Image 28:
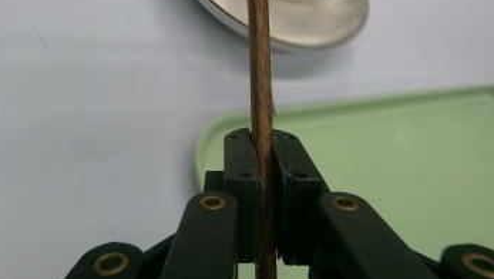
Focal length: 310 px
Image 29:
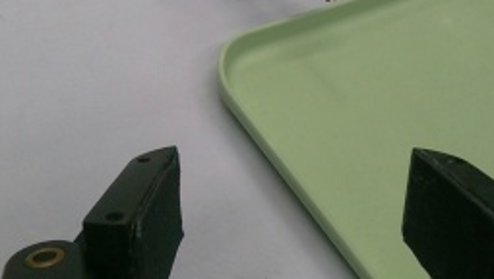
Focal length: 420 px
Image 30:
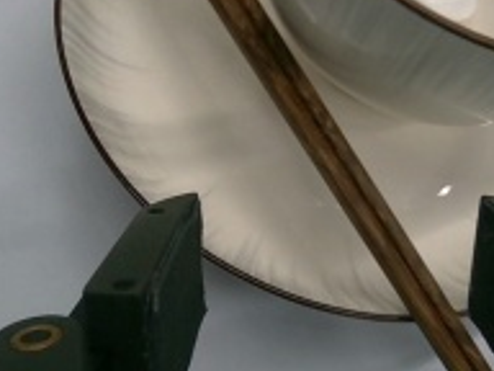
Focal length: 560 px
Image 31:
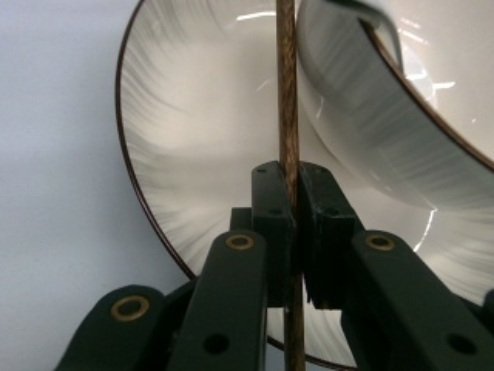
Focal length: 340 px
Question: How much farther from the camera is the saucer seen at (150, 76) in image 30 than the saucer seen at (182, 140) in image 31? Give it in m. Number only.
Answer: 0.054

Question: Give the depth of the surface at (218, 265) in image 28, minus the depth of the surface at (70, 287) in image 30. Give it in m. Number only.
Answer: -0.104

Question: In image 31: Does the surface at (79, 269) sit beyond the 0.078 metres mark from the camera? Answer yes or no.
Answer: Yes.

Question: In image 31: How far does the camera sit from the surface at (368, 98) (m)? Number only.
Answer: 0.088

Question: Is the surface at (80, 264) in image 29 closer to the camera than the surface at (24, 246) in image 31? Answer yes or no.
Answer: Yes.

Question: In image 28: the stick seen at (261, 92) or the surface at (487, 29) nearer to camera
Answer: stick seen at (261, 92)

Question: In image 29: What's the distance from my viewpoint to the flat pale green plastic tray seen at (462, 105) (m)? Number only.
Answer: 0.249

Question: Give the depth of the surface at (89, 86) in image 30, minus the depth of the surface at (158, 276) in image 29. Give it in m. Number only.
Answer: 0.076

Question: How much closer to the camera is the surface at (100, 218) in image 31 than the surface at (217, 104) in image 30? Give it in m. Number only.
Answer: 0.066

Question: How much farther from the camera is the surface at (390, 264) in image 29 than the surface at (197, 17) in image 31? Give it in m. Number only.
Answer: 0.036

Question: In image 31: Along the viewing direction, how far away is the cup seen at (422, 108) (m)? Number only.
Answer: 0.077

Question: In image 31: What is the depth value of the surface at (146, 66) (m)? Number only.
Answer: 0.120

